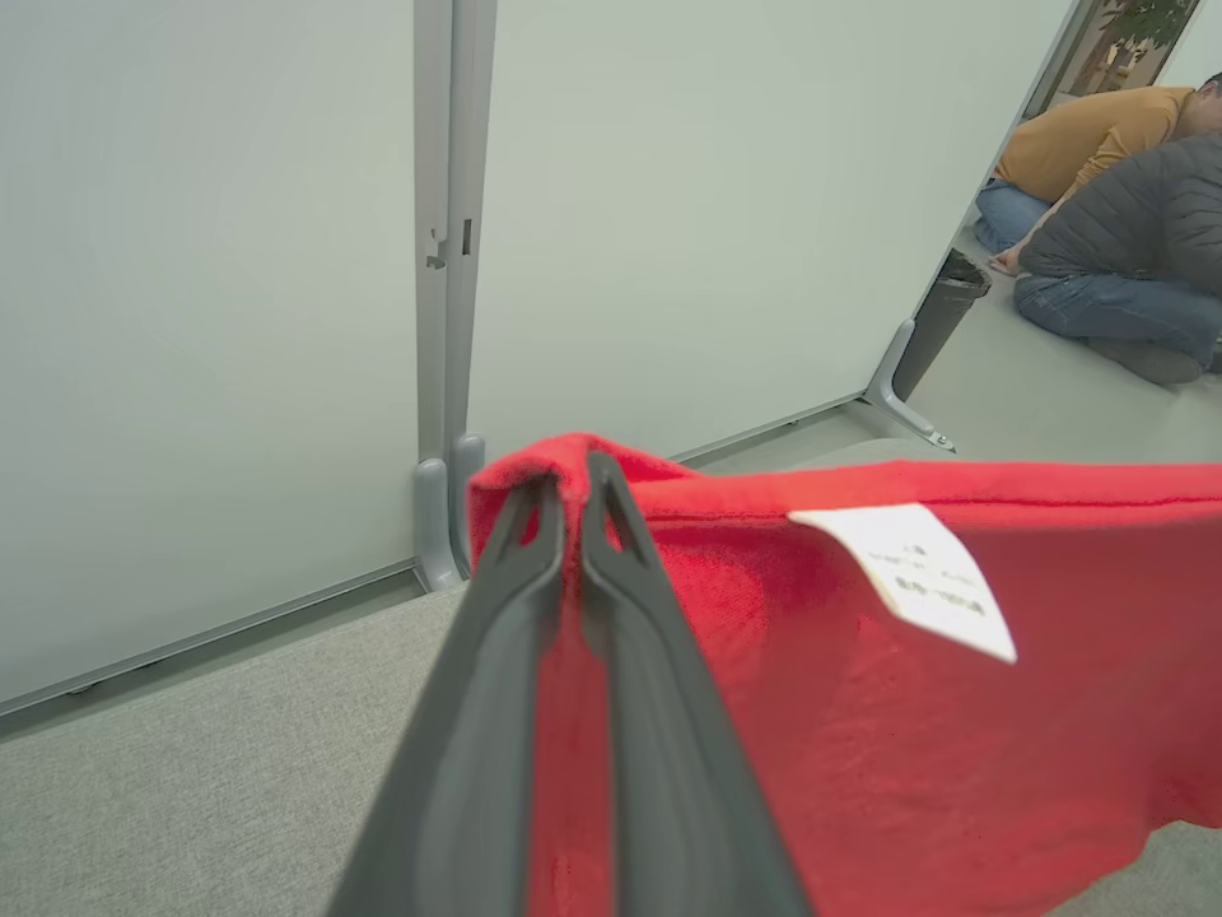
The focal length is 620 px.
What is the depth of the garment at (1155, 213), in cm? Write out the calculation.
Actual size: about 31.3 cm
Endpoints: (1146, 276), (1165, 144)
Size in the image = sqrt((1165 - 1146)^2 + (276 - 144)^2) = 133 px
Depth = focal length * actual size / size in the image = 620 * 31.3 / 133 = 145.9 cm
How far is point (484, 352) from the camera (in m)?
0.645
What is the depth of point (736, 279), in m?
0.772
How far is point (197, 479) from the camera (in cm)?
53.3
